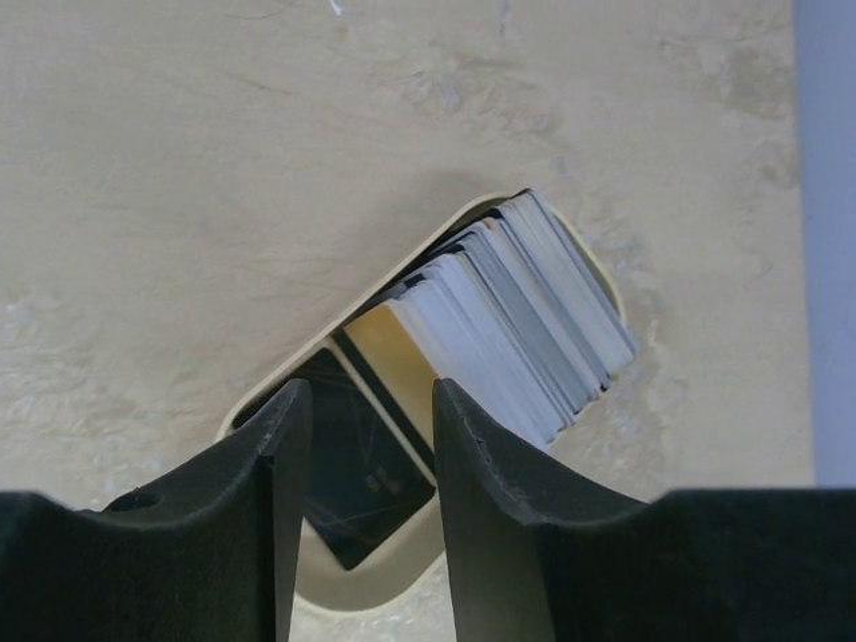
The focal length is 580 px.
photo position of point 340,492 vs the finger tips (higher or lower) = lower
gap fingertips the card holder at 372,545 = 134 millimeters
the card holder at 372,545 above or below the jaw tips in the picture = below
